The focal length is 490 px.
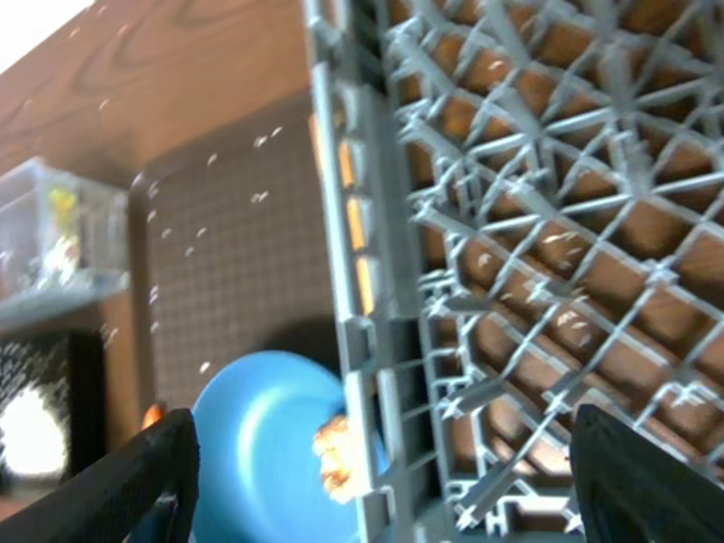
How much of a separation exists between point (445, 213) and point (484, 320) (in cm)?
7.7

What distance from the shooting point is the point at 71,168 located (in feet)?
2.061

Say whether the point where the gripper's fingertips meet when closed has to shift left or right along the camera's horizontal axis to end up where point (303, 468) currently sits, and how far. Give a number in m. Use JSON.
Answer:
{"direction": "left", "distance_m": 0.051}

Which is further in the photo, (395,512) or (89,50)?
(89,50)

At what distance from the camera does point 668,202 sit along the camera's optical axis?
266 millimetres

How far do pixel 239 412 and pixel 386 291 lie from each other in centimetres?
19.1

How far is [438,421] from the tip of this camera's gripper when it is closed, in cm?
25.0

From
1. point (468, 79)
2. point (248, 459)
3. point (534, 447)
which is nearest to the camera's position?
point (534, 447)

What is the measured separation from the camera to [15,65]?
2.397 ft

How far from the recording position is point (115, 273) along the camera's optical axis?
52.0 centimetres

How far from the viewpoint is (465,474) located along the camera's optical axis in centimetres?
32.8

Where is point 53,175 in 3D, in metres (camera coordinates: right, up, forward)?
(-0.296, 0.092, 0.485)

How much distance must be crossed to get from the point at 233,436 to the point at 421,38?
354mm

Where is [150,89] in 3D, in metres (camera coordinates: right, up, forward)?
(-0.235, 0.203, 0.556)

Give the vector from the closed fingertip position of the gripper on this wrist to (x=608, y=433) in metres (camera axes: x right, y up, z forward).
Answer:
(0.034, 0.008, -0.019)

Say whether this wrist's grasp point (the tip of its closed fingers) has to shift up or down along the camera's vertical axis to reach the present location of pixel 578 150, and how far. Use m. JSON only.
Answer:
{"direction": "up", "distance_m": 0.110}

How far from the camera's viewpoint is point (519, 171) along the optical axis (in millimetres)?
317

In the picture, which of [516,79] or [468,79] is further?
[468,79]

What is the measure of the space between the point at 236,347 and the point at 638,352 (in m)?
0.328

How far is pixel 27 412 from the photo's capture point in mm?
606

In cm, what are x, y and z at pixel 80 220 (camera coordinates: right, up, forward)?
(-27.8, 5.0, 49.9)

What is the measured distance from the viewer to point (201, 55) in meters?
0.513

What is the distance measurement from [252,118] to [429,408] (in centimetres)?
30.9

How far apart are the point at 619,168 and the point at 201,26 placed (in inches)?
17.46

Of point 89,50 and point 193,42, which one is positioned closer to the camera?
point 193,42

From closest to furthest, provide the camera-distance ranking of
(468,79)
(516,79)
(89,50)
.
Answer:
1. (516,79)
2. (468,79)
3. (89,50)

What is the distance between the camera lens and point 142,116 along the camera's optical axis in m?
0.559
